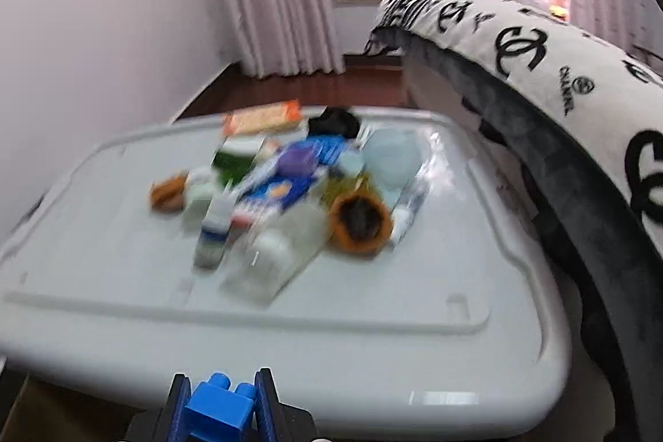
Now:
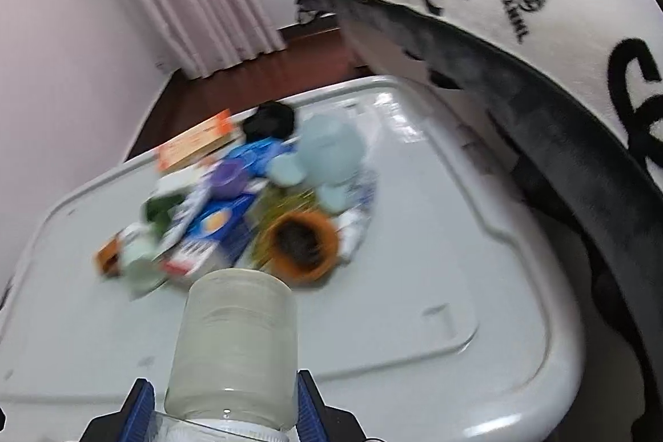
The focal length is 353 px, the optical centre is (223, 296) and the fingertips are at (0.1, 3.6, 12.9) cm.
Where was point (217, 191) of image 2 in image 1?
[285, 167]
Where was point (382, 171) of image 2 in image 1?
[428, 188]
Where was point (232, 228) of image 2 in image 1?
[292, 200]
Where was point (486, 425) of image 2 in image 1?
[485, 397]
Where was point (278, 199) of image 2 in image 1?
[340, 185]
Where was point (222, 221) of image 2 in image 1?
[284, 192]
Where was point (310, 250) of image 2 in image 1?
[369, 229]
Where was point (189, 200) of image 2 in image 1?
[260, 167]
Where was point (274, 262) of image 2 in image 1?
[335, 231]
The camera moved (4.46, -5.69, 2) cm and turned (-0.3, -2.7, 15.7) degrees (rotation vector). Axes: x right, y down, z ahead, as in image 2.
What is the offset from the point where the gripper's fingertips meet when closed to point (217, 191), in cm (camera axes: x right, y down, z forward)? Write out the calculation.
Match in image 1: (285, 167)
Lens distortion: too large to triangulate
Depth ≈ 30.3 cm
Right of the camera ≈ -0.5 cm
Down from the camera ≈ -9.4 cm
Offset = (right, down, depth) − fingertips = (-0.5, -9.4, 30.3) − (0.1, 3.6, 12.9) = (-0.6, -13.0, 17.4) cm
Between the fingers? no
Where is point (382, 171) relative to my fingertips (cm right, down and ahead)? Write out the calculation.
Match in image 1: (428, 188)
Lens distortion: too large to triangulate
Depth ≈ 28.2 cm
Right of the camera ≈ 14.4 cm
Down from the camera ≈ -11.4 cm
Offset = (right, down, depth) − fingertips = (14.4, -11.4, 28.2) − (0.1, 3.6, 12.9) = (14.3, -15.0, 15.3) cm
Between the fingers? no
